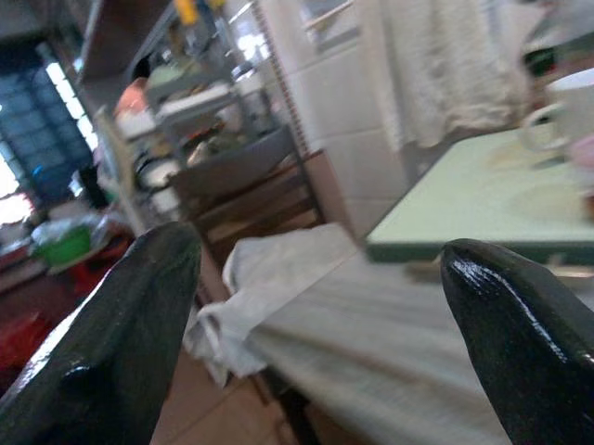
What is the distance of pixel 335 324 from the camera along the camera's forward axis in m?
0.34

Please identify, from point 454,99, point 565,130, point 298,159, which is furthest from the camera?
point 298,159

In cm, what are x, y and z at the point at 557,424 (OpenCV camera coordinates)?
(4.2, 3.4, 6.1)

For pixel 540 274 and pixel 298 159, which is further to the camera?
pixel 298 159

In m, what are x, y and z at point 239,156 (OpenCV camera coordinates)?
(-0.165, -0.172, 1.004)

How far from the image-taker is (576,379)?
5.7cm

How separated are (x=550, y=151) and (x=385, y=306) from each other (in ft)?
0.87

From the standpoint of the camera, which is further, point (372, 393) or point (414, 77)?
point (414, 77)

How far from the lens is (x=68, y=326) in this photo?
0.201 feet

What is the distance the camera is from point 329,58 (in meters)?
1.03

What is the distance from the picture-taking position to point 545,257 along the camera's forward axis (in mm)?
293

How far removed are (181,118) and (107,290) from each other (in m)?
1.08

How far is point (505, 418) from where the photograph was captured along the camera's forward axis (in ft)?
0.25

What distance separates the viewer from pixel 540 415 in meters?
0.07

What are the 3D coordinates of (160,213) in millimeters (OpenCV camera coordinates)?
(-380, -18, 1005)

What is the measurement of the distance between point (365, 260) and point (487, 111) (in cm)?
46.2

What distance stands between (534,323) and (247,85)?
1205 mm

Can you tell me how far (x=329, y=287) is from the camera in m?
0.40

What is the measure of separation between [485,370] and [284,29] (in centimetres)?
120.0

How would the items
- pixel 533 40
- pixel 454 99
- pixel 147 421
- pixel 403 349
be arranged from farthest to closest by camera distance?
pixel 454 99, pixel 533 40, pixel 403 349, pixel 147 421

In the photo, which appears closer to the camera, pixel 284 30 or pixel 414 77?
pixel 414 77

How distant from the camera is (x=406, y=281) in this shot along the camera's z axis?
358 mm

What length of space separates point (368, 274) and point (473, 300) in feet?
1.03
